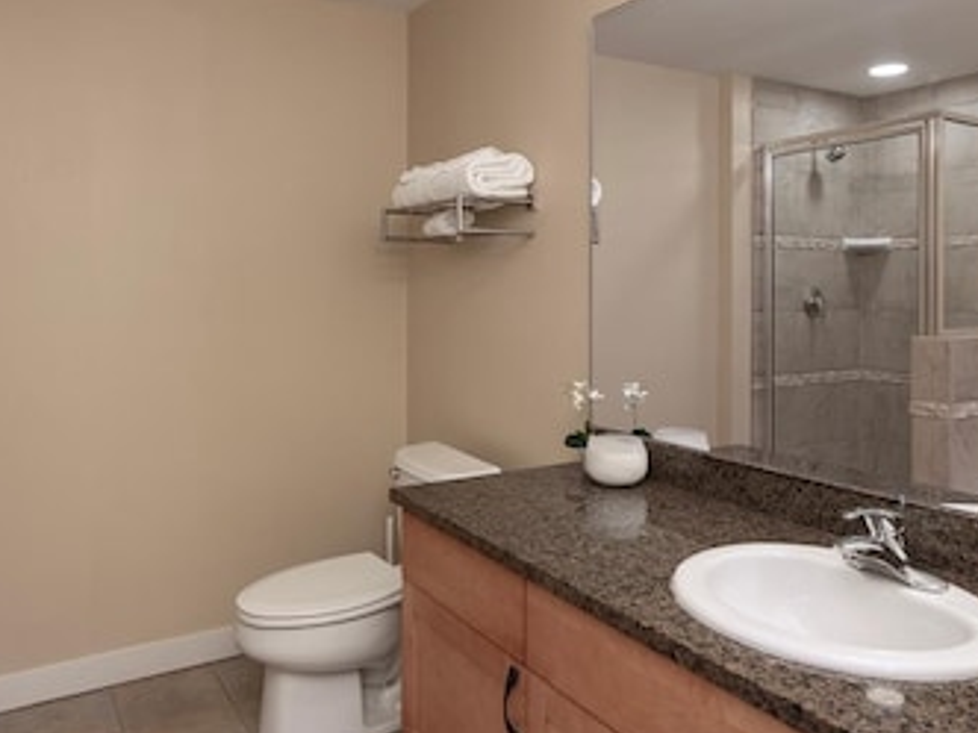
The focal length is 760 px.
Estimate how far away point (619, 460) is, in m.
1.853
